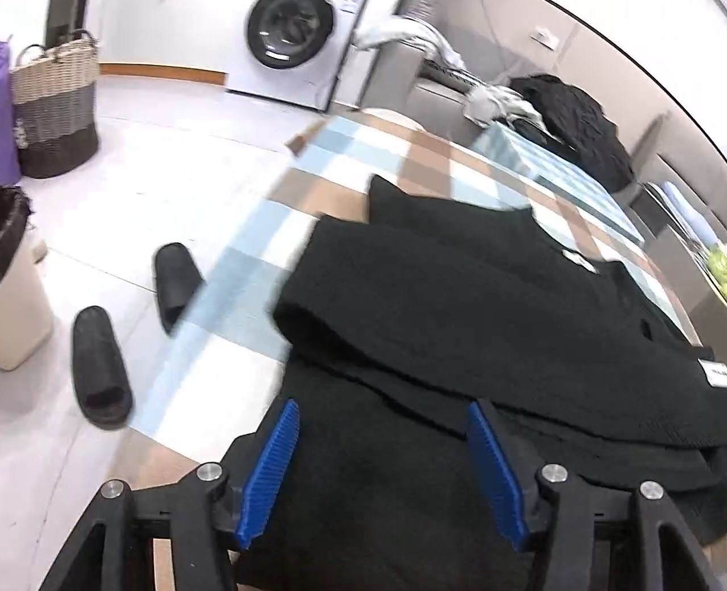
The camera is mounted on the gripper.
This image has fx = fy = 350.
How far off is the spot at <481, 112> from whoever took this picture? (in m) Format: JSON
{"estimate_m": 1.439}
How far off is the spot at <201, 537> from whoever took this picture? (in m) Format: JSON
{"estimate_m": 0.051}
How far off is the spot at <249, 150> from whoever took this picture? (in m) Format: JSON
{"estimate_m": 1.351}
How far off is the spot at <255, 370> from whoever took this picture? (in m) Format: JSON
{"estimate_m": 0.170}
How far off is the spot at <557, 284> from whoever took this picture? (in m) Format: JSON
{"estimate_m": 0.296}
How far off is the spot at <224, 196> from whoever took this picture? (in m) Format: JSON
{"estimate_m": 1.091}
